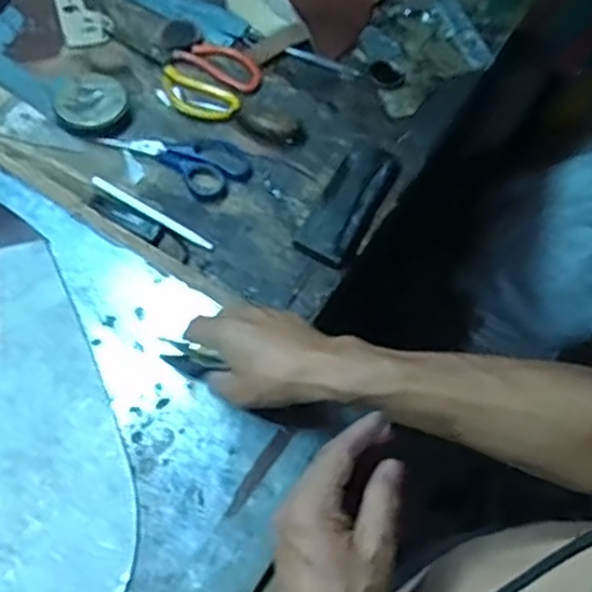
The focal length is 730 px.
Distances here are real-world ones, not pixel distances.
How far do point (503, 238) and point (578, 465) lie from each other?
2.652 ft

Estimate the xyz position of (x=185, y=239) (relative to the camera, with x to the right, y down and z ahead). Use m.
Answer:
(-0.108, -0.055, 0.707)

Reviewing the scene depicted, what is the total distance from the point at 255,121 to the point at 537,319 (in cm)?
72.1

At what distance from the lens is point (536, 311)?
1261 mm

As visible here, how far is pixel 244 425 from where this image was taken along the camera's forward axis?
1.945ft

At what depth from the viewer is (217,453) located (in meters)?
0.586

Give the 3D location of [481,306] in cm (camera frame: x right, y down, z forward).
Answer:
(33.2, 1.8, 130.0)

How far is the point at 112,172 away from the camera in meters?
0.738

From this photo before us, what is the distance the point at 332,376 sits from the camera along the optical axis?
1.672 feet

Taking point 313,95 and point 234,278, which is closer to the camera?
point 234,278

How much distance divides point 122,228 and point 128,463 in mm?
230

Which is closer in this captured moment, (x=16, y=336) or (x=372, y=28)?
(x=16, y=336)

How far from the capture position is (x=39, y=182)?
722 millimetres

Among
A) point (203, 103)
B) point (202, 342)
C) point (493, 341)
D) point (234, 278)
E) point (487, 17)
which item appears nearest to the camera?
point (202, 342)

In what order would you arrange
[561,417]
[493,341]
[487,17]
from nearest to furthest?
1. [561,417]
2. [487,17]
3. [493,341]

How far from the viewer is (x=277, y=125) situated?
77.4cm

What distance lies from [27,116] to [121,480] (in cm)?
41.4

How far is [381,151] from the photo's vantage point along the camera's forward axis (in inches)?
30.49

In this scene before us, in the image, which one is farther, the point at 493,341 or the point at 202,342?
the point at 493,341

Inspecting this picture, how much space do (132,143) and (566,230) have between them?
72.7cm

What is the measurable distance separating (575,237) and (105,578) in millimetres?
900

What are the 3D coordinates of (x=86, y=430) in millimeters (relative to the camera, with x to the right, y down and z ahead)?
(-169, 109, 589)

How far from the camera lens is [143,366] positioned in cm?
61.9
